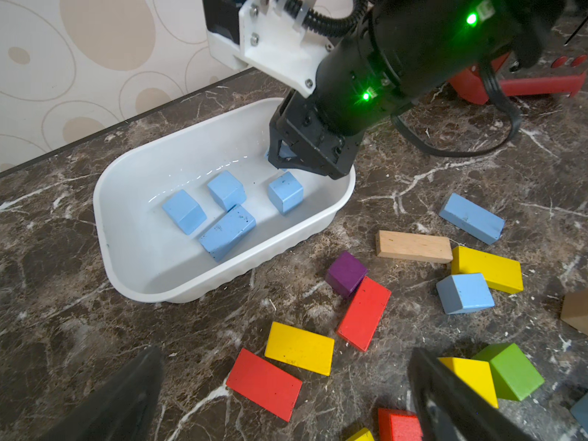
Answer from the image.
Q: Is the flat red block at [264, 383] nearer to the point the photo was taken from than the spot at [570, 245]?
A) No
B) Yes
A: B)
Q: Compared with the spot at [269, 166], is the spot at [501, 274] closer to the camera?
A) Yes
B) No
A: A)
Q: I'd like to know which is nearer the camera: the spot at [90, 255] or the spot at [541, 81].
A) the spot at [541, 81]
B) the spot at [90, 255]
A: B)
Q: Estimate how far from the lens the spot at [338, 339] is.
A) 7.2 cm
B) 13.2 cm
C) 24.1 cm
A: C)
